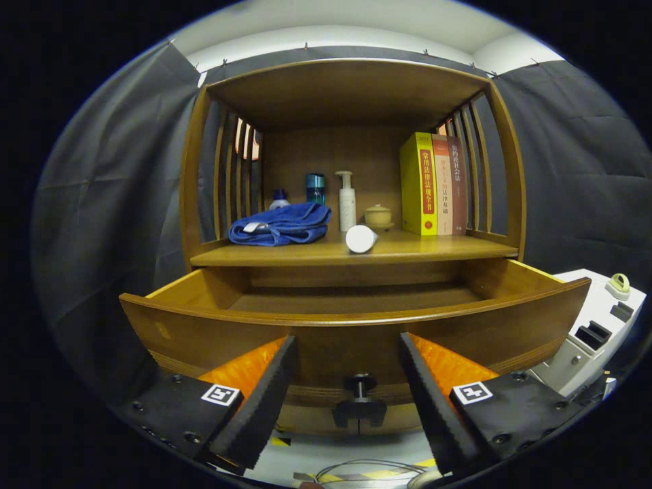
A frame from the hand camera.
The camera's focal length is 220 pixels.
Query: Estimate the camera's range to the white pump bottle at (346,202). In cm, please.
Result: 61.0
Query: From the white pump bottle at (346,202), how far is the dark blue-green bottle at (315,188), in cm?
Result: 9.8
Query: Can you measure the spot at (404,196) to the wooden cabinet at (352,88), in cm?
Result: 36.4
